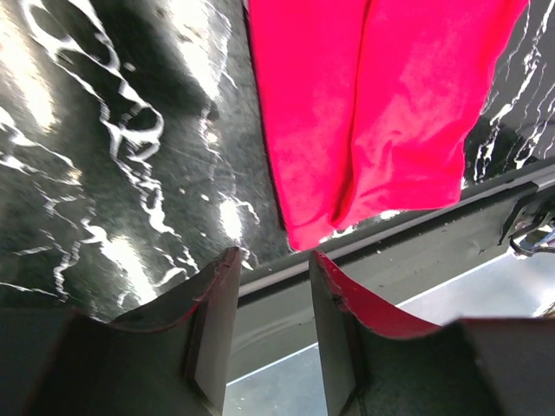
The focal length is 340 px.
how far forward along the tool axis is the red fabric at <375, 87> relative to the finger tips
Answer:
10.1cm
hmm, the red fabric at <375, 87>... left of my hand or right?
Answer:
right
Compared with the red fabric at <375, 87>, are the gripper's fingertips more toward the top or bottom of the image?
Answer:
bottom
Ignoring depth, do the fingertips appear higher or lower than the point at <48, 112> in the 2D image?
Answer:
lower
